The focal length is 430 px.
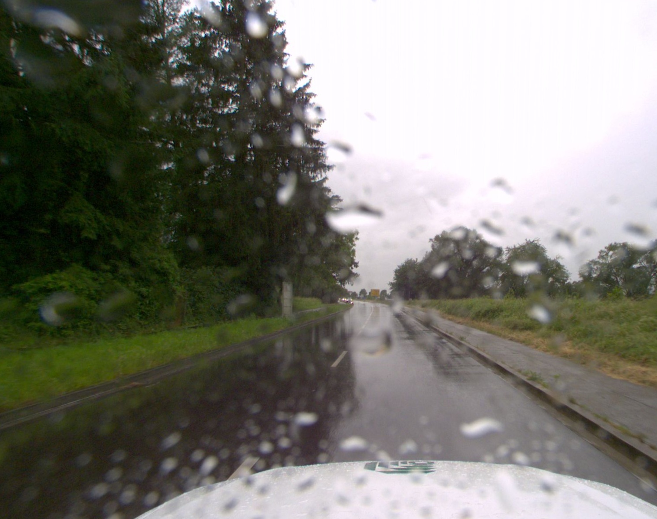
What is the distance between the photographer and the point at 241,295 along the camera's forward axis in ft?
90.0

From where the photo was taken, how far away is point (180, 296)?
2097 cm

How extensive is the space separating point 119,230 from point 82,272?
214cm

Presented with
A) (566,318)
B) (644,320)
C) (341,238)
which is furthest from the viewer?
(341,238)

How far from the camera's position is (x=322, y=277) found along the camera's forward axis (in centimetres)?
4557

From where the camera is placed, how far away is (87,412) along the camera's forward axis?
8.16 meters

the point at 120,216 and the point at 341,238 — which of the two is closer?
the point at 120,216

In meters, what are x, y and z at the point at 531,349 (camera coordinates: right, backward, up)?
(5.69, -11.12, -2.47)

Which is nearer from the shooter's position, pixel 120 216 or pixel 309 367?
pixel 309 367

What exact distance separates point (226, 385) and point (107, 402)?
16531mm

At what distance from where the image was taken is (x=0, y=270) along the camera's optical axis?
52.1 feet

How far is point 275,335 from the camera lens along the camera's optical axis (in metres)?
19.7

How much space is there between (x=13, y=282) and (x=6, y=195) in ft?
11.6

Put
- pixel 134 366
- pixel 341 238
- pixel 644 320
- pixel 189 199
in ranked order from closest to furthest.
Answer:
pixel 134 366, pixel 644 320, pixel 189 199, pixel 341 238

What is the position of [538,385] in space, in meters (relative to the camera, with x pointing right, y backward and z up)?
(3.43, -6.42, -2.01)

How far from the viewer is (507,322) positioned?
57.3 feet

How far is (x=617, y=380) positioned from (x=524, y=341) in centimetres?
654

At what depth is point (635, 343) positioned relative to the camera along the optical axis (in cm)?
845

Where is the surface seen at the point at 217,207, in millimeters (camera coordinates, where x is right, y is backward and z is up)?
(-6213, -26791, 2887)

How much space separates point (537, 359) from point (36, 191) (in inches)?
664

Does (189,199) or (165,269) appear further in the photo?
(189,199)

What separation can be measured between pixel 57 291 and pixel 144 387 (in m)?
5.96

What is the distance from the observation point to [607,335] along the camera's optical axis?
9806 millimetres
